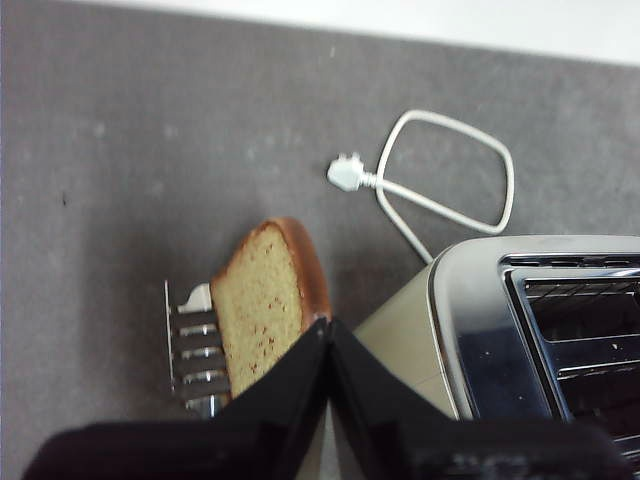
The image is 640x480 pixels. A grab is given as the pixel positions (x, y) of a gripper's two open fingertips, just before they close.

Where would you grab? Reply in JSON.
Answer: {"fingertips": [[330, 197], [342, 146]]}

